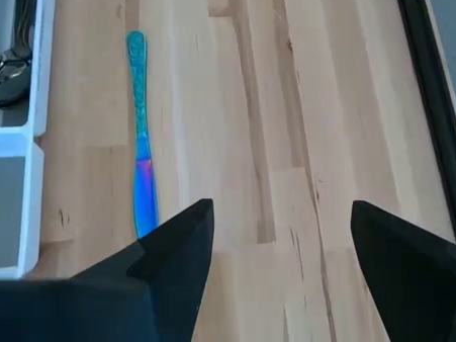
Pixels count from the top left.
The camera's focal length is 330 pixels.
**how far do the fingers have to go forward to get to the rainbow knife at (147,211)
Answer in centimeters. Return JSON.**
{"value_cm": 16.5}

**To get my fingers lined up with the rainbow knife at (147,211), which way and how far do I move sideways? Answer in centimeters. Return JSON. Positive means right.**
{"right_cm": -10.9}

